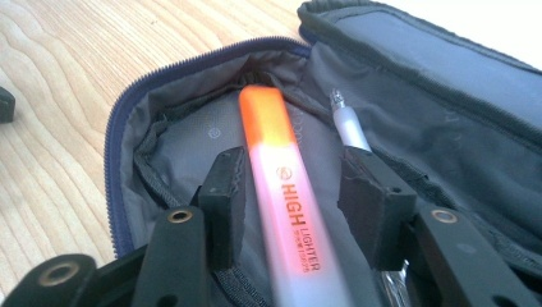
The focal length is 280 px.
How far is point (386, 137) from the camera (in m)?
0.148
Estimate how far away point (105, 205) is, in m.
0.143
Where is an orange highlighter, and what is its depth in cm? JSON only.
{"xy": [281, 173], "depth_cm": 10.7}
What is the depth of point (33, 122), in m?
0.177
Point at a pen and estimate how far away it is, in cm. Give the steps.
Pixel: (348, 125)
Edge pixels: (336, 127), (357, 118)
Apparent size = √((357 − 336)² + (127 − 118)²) = 23 px
True size ≈ 1.1 cm
Depth = focal length × true size / apparent size = 280 × 1.1 / 23 = 13.4 cm
